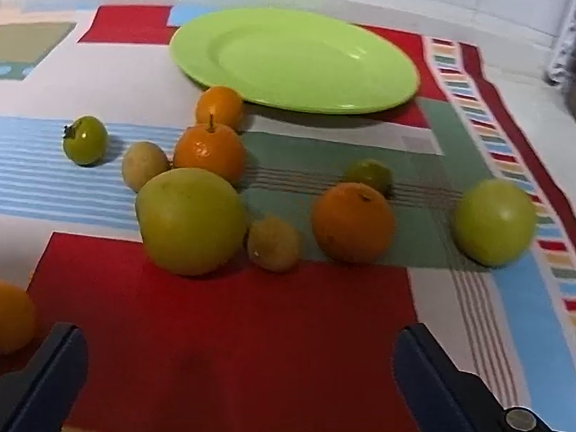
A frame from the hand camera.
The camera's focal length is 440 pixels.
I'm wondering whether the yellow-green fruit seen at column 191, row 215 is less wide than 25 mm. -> No.
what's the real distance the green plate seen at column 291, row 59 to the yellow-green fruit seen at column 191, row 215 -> 254 mm.
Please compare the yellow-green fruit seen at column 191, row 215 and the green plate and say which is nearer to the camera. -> The yellow-green fruit.
